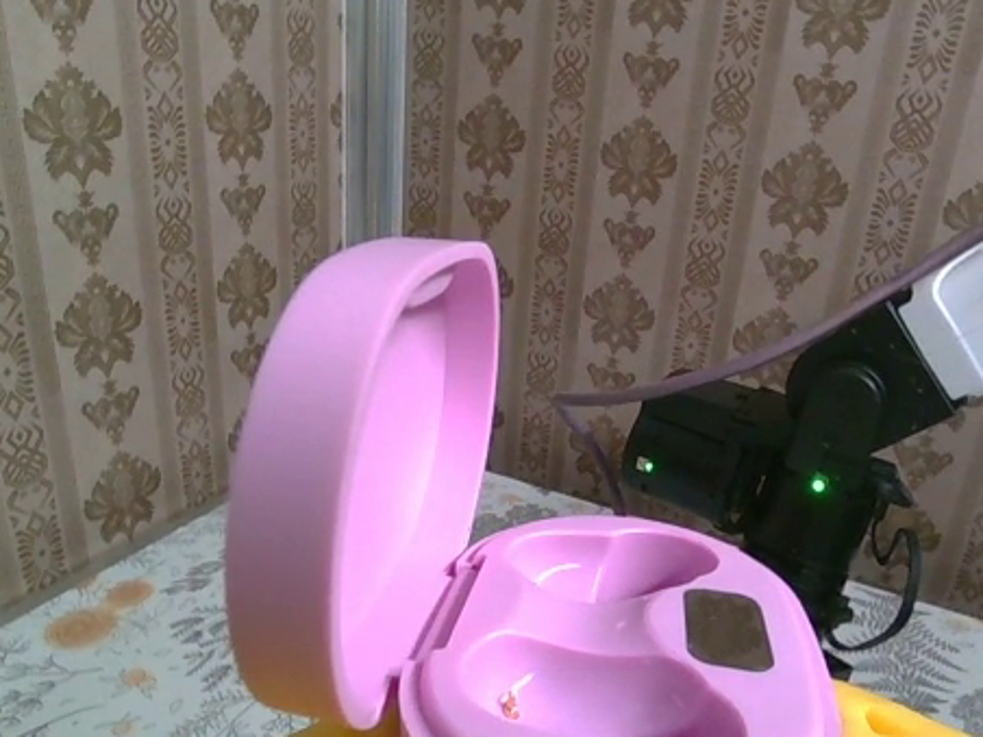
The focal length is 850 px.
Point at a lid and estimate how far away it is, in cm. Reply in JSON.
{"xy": [303, 511], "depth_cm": 6.1}
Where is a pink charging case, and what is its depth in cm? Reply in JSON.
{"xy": [607, 683], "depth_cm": 8.1}
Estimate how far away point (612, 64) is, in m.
0.696
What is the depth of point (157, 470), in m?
0.672
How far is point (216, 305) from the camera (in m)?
0.688
